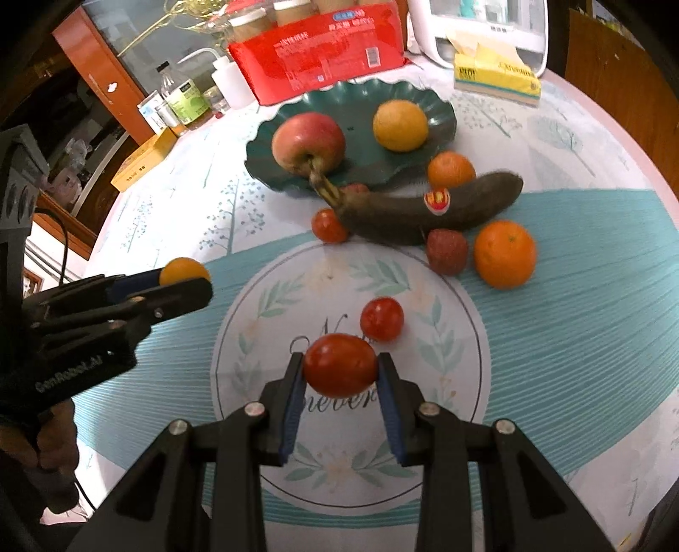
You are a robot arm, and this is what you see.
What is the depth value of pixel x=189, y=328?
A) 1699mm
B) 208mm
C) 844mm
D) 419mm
B)

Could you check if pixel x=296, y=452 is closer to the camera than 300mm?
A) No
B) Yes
B)

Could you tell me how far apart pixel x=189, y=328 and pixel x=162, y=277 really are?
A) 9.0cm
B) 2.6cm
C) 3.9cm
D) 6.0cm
A)

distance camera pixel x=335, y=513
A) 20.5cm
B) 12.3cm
B)

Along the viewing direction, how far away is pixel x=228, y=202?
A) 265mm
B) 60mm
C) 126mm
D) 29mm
A)

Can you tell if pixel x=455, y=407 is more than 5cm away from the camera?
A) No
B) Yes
B)

